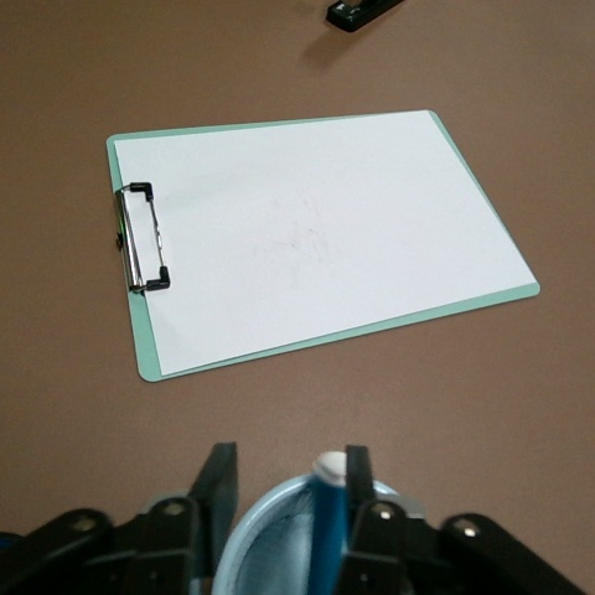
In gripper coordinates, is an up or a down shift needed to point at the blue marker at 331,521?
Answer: To aim directly at the blue marker at 331,521, the end effector must shift, in its own frame, down.
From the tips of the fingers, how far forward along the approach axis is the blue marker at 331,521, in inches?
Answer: The blue marker at 331,521: 0.4 in.
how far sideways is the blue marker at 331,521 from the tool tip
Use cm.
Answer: 1.3 cm right to line up with the blue marker at 331,521.
